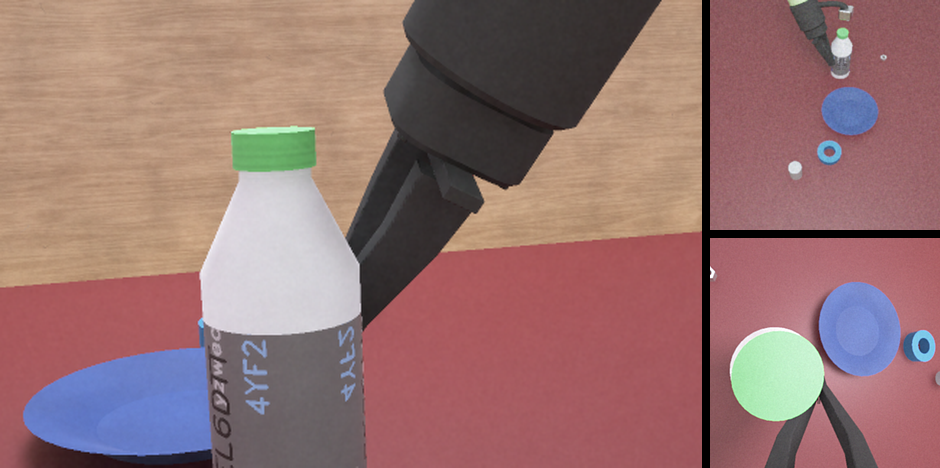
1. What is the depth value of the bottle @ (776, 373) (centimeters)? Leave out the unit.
4.4
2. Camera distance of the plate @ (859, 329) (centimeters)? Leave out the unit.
25.3
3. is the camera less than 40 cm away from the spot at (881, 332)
Yes.
